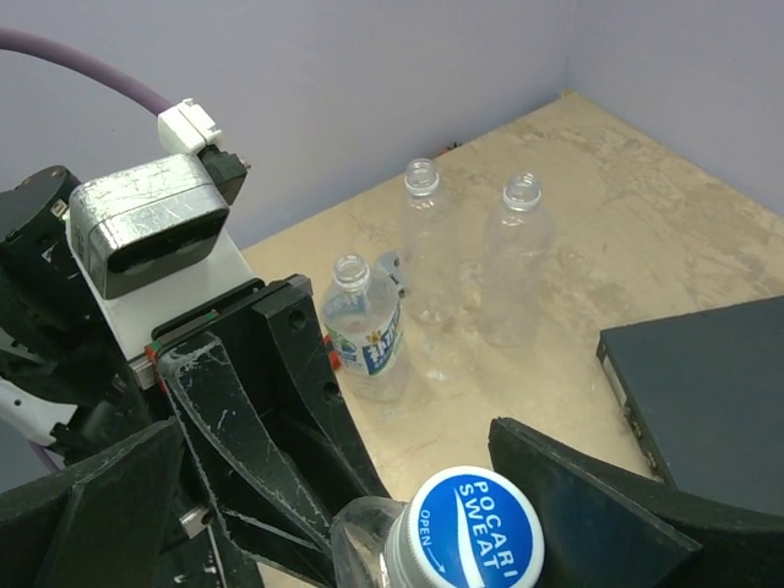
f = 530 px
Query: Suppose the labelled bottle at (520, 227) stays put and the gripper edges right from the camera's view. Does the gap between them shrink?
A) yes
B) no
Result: A
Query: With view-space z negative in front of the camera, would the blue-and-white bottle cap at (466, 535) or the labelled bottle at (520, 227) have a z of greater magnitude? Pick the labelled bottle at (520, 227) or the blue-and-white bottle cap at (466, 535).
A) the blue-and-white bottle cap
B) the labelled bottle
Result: B
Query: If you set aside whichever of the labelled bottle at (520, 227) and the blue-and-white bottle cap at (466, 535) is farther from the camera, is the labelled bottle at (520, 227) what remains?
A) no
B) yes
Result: A
